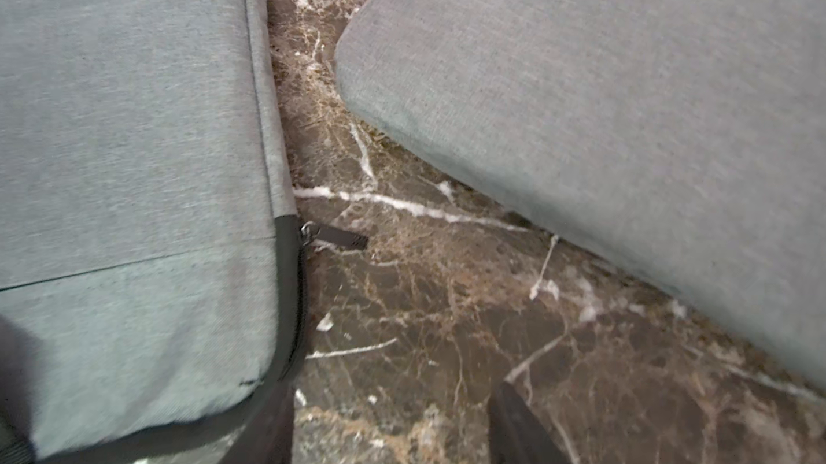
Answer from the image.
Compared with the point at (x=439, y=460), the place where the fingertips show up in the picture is higher.
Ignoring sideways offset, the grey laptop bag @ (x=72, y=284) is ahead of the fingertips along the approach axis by 0.070 m.
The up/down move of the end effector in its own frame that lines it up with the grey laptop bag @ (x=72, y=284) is 0.026 m down.
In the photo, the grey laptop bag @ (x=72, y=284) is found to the left of the gripper.
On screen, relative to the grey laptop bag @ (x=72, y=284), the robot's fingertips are lower.
